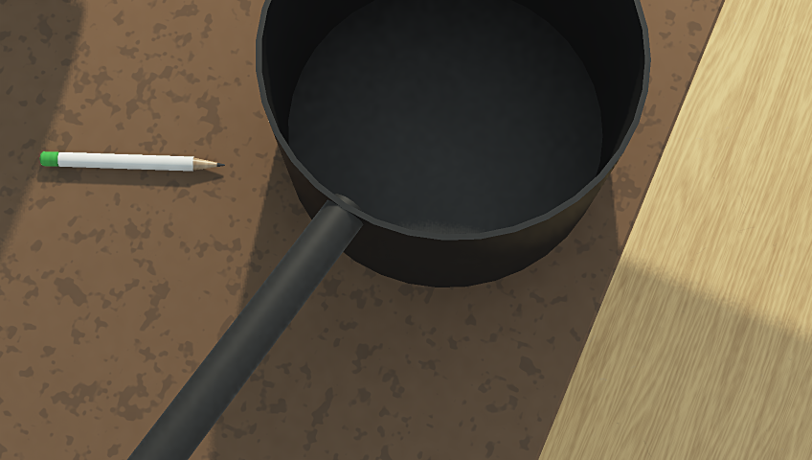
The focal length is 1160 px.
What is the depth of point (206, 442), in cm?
64.7
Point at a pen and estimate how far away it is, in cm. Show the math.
Position in the image: (124, 161)
Endpoints: (40, 158), (224, 165)
Size in the image = sqrt((224 - 40)^2 + (165 - 158)^2) = 184 px
Real size ≈ 10.8 cm
Depth = focal length * real size / size in the image = 1160 * 10.8 / 184 = 68.1 cm
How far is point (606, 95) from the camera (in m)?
0.678
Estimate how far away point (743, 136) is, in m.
1.482
